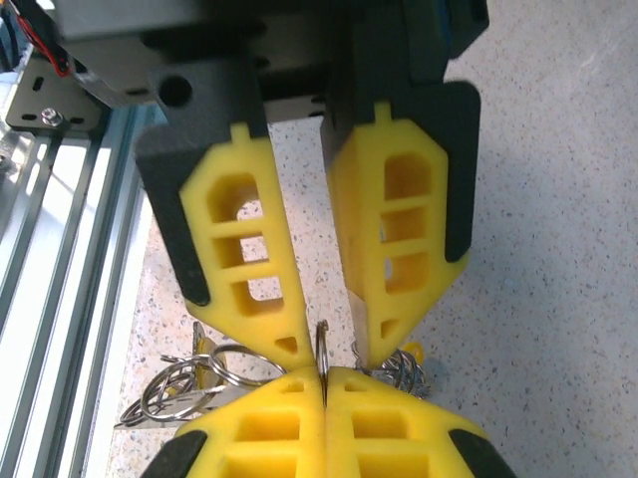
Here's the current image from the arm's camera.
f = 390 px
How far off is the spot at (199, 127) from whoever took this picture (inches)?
3.0 inches, roughly.
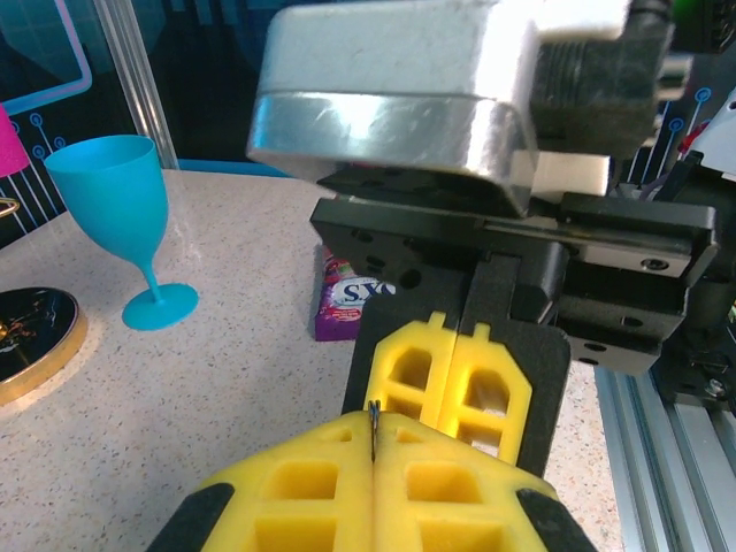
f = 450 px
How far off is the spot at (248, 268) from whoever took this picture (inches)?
20.2 inches, roughly.
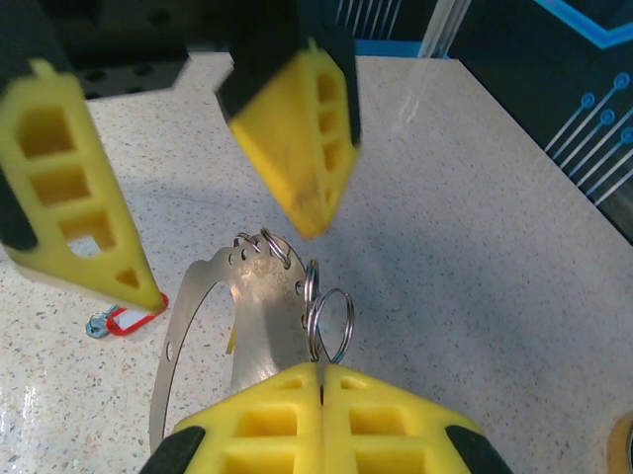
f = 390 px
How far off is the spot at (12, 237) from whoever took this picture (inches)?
3.1 inches, roughly.
